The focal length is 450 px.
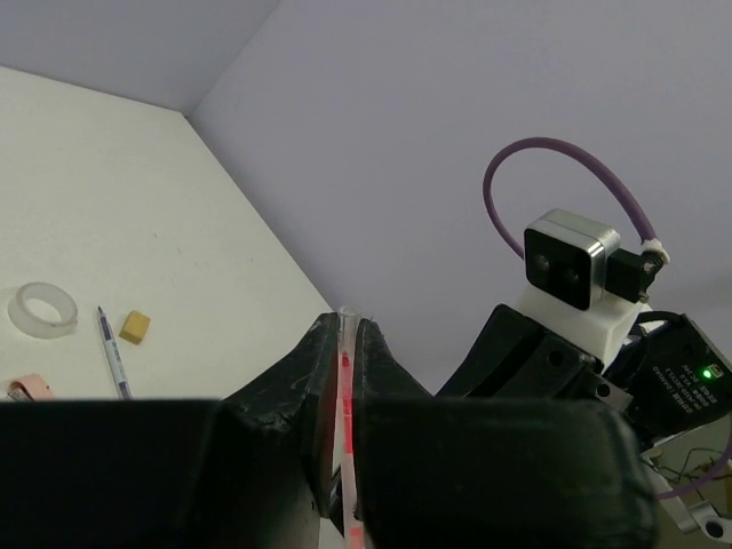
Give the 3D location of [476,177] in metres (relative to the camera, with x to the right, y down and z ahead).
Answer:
(0.190, -0.174, 0.774)

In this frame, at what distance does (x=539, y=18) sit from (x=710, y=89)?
0.270 metres

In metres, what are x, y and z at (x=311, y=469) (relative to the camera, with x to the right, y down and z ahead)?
(-0.009, 0.031, 0.073)

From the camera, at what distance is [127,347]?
0.468 metres

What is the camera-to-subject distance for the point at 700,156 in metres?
0.662

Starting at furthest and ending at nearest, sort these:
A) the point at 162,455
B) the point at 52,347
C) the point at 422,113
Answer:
the point at 422,113 → the point at 52,347 → the point at 162,455

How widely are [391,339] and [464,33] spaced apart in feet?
1.816

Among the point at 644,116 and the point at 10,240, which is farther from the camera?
the point at 644,116

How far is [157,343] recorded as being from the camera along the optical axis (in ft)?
1.643

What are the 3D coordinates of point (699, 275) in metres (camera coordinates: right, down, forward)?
(0.518, -0.005, 0.690)

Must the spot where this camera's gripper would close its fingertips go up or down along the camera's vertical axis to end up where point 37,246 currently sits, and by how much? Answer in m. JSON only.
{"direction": "up", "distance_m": 0.050}

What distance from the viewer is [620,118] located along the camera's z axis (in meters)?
0.688

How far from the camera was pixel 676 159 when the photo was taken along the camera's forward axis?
67.2 cm

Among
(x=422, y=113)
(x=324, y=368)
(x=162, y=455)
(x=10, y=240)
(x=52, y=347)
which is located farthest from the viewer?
(x=422, y=113)

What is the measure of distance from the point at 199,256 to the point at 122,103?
0.333 meters

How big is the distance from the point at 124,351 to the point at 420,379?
55.5 cm

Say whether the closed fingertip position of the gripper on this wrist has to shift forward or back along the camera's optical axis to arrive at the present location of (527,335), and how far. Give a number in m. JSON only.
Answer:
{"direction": "forward", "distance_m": 0.085}

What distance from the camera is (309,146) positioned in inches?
33.93

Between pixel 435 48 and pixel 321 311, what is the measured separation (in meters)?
0.500

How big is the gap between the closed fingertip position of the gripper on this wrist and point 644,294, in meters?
0.156

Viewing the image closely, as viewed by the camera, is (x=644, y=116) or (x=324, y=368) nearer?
(x=324, y=368)

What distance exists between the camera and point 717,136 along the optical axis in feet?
2.135

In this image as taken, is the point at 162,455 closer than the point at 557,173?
Yes

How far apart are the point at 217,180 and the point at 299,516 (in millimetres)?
849

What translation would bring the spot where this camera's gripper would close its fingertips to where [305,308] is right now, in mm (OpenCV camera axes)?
(-100, 36, 645)

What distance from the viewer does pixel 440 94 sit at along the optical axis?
769mm

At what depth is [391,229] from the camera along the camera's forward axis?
2.748 feet
